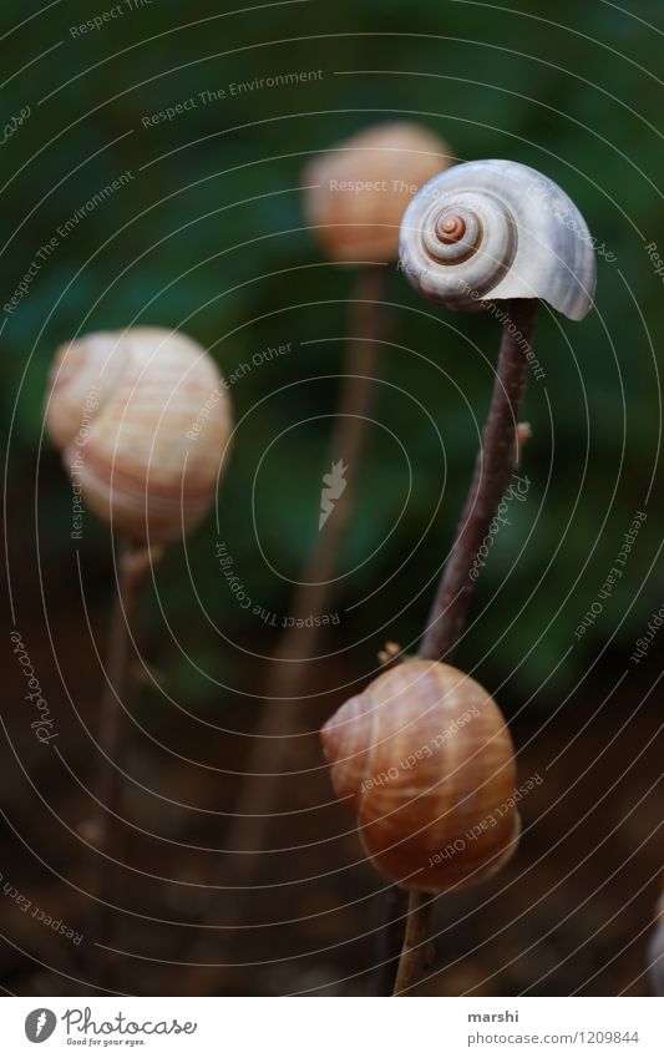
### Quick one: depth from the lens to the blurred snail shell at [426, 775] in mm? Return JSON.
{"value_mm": 270}

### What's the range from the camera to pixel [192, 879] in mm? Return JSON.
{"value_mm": 457}

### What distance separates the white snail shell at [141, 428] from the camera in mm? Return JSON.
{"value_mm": 317}

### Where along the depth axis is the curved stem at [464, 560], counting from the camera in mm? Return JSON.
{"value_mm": 277}

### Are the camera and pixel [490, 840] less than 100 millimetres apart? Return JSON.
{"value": false}

